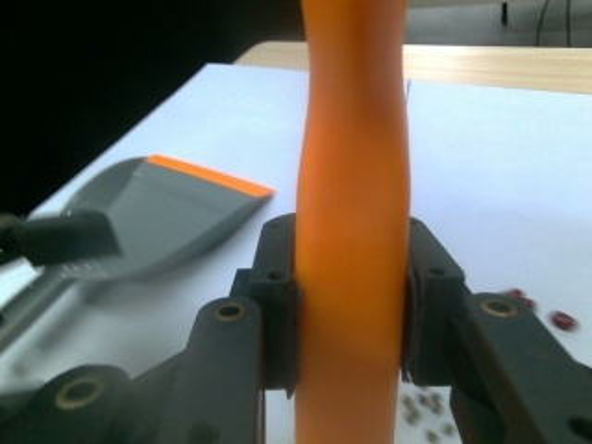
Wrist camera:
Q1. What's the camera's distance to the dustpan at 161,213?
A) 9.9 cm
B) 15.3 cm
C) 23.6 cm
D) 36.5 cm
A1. D

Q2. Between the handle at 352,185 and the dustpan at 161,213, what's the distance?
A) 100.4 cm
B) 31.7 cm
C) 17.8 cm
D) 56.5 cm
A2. B

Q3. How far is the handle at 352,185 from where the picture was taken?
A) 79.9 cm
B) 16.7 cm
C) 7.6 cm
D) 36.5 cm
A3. C

